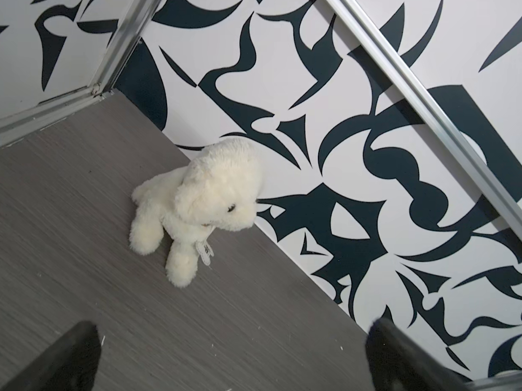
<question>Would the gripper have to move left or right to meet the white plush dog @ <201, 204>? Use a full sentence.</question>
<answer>Horizontally, the white plush dog @ <201, 204> is offset from the gripper to the left.</answer>
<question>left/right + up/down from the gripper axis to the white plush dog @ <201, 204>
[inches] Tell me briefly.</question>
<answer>Move 1.2 inches left and 3.3 inches down.</answer>
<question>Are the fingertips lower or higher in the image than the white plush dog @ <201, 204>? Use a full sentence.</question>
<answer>In the image, the fingertips appear lower than the white plush dog @ <201, 204>.</answer>
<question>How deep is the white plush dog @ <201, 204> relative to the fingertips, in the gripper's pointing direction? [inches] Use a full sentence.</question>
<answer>The remaining forward travel before the fingers are even with the white plush dog @ <201, 204> is 8.4 inches.</answer>
